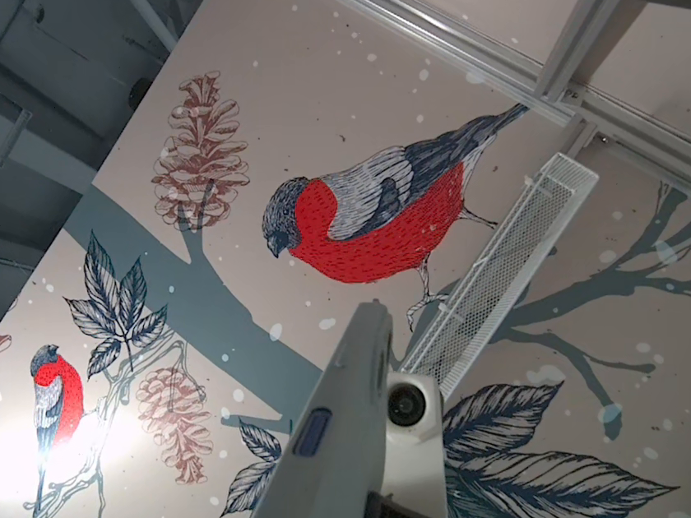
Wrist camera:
Depth to point (68, 460), please. Round it. Reply in plain English.

Point (68, 460) has a depth from the camera of 80 cm.

Tell me by how much point (373, 182) is farther from the camera than point (376, 372). Round it. Reply in plain English.

Relative to point (376, 372), point (373, 182) is further back by 62 cm.

Camera-to-point (177, 196) range? Round it. Reply in plain English.

From the viewpoint of this photo, point (177, 196) is 85 cm away.

How far does point (629, 155) sit from point (603, 187)? Round it. Reply in plain English.

The estimated distance from point (629, 155) to point (603, 187) is 5 cm.

Can you tell how far point (118, 344) is from the camera? Round it. Reply in plain English.

As far as I can tell, point (118, 344) is 82 cm from the camera.

